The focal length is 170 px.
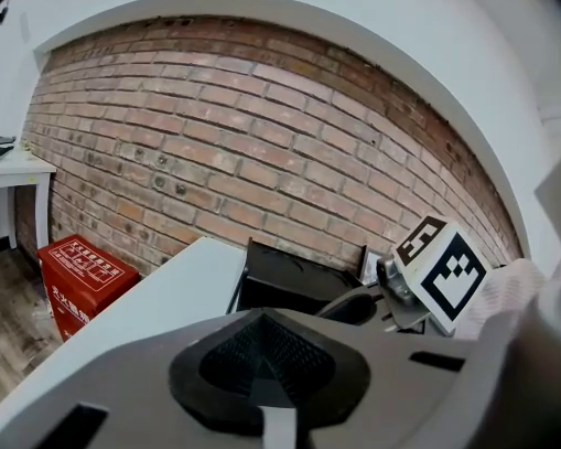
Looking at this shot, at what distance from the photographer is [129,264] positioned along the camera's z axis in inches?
16.92

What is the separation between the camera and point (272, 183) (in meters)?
0.435

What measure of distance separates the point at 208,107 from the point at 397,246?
52.0 centimetres

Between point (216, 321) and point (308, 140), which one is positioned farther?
point (308, 140)

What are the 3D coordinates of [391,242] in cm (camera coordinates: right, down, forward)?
(36.8, 5.8, 50.6)

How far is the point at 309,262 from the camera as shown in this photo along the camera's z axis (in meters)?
0.356

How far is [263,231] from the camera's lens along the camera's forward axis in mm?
457

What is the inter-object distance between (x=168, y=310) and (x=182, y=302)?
0.026 metres

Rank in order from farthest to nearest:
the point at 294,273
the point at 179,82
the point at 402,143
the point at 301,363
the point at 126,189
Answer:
the point at 402,143
the point at 126,189
the point at 179,82
the point at 294,273
the point at 301,363

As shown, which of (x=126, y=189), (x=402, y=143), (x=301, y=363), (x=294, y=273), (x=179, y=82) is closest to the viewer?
(x=301, y=363)

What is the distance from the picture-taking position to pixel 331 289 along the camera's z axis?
0.262 meters

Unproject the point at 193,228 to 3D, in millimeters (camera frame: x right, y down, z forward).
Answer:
(-247, 13, 434)

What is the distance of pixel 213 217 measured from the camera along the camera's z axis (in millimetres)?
434

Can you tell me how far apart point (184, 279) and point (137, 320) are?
112 millimetres

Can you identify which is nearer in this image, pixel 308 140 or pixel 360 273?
pixel 308 140

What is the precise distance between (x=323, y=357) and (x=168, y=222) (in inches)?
19.87

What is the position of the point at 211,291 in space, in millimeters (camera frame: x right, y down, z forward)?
(-114, 114, 252)

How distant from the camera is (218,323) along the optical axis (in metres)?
0.087

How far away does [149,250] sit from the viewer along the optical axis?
16.93 inches

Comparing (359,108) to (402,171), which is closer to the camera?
(359,108)

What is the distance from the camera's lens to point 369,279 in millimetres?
472

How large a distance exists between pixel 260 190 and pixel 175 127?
0.310 metres

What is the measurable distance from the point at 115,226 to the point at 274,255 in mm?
550
